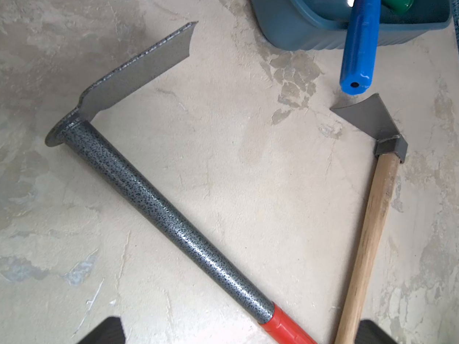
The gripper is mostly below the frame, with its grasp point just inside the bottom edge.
Seen from the hand camera, aiming at the speckled dark shaft located at (79, 135) calls for a shift up.
To center on the speckled dark shaft located at (79, 135), the arm must translate left.
Moving straight along its axis, the tool tip reaches the level of the speckled dark shaft located at (79, 135) after 4.2 in.
